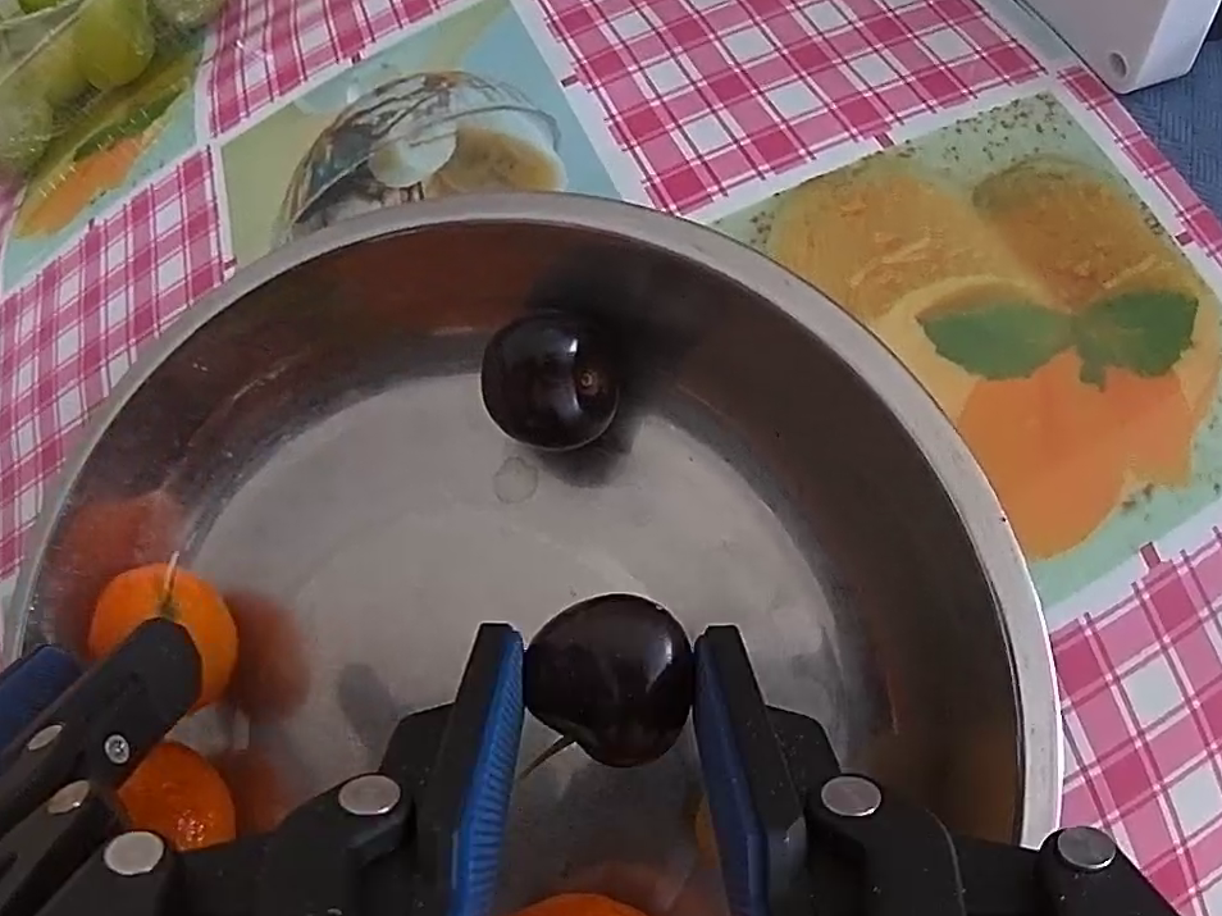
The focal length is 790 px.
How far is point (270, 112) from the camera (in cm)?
24.2
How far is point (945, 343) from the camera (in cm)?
16.1
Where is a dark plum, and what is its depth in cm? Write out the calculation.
Pixel: (611, 675)
Edge pixels: (569, 739), (663, 608)
Apparent size = sqrt((663 - 569)^2 + (739 - 608)^2) = 161 px
Actual size ≈ 2.5 cm
Depth = focal length * actual size / apparent size = 790 * 2.5 / 161 = 12.3 cm
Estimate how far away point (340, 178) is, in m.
0.222
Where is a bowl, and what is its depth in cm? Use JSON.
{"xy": [958, 468], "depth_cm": 11.9}
